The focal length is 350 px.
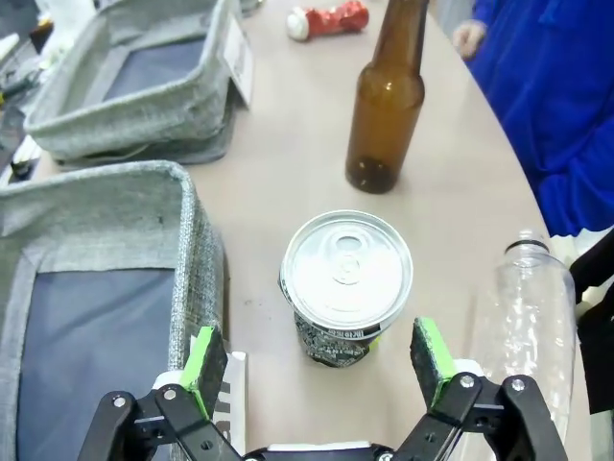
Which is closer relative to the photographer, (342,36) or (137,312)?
(137,312)

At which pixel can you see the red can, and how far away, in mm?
(328, 18), 447 mm

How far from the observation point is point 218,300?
0.811 feet

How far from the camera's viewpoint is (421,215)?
0.31 metres

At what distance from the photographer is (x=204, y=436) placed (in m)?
0.08

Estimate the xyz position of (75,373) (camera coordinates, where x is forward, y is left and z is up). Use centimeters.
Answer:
(22.0, 18.7, -10.8)

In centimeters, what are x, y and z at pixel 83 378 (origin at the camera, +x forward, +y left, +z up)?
(21.8, 17.7, -11.1)

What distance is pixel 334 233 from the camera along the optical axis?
5.96 inches

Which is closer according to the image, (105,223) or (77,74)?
(105,223)

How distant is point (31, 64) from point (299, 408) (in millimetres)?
1046

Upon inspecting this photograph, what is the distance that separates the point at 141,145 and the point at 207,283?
0.17m

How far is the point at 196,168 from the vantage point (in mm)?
335

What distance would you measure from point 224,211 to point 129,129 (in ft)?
0.39

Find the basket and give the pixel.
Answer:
(96, 182)

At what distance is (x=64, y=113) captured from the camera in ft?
1.08

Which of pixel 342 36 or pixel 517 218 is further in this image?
pixel 342 36

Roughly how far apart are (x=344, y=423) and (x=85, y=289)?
238 millimetres

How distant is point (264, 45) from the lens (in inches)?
18.20

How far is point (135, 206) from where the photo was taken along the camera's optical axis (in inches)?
10.17
